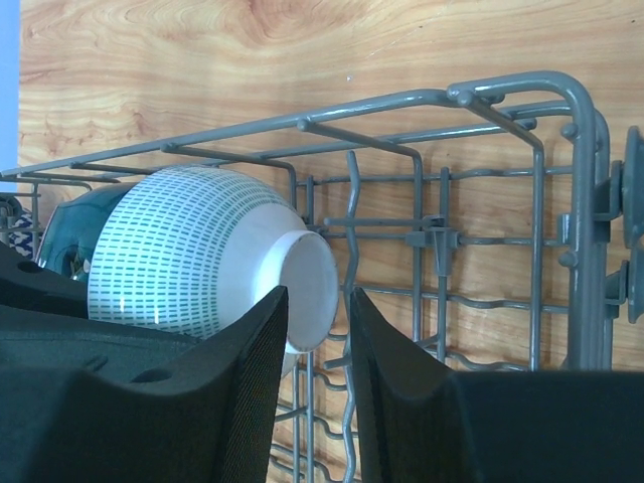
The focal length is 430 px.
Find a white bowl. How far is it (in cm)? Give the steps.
Position in the image: (206, 240)
Edges: (101, 234), (337, 275)
Span in pixels = √((337 − 101)² + (275 − 234)²) = 240 px
Real span ≈ 8.9 cm
Distance from the camera = focal length × real span / span in pixels = 430 × 8.9 / 240 = 15.9 cm
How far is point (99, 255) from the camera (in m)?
0.154
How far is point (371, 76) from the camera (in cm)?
23.9
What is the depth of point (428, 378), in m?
0.073
